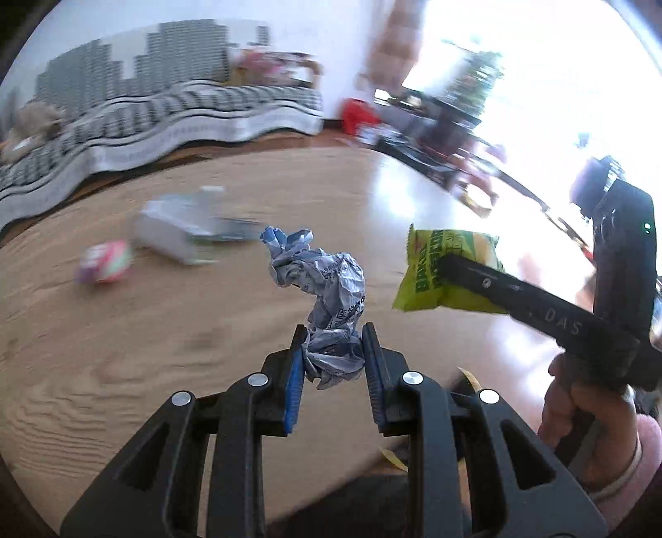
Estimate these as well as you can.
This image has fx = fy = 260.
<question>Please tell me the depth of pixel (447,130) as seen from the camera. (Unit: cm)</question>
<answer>135.1 centimeters.</answer>
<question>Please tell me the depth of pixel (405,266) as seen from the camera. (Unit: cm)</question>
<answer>33.5 centimeters.</answer>
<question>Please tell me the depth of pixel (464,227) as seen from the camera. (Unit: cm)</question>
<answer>45.4 centimeters.</answer>
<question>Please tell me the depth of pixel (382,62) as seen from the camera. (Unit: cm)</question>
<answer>179.1 centimeters.</answer>
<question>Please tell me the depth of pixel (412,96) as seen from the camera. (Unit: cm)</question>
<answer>225.9 centimeters.</answer>
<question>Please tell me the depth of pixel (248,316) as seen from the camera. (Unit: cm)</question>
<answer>23.8 centimeters.</answer>
